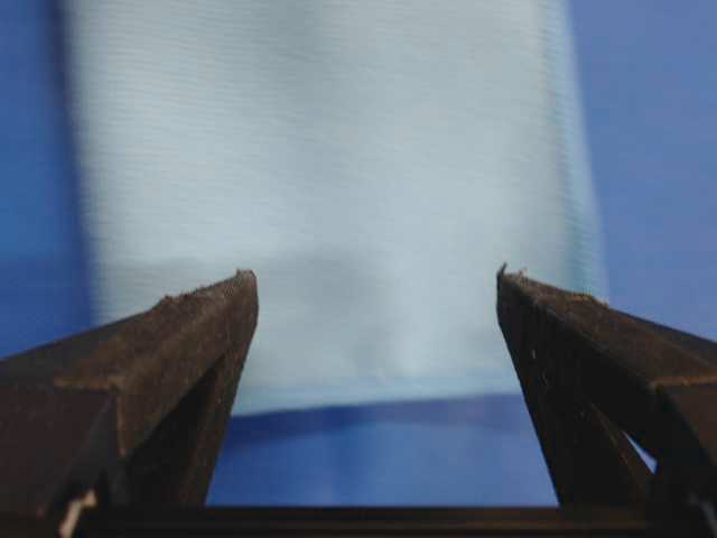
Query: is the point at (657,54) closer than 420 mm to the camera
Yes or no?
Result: Yes.
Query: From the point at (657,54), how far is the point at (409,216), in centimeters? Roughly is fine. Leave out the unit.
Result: 10
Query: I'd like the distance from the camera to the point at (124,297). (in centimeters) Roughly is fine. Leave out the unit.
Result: 19
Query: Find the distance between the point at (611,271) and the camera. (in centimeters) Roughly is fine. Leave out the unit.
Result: 22
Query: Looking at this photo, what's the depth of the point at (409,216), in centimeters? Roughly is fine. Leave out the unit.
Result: 21
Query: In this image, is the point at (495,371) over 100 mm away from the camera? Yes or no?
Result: Yes.
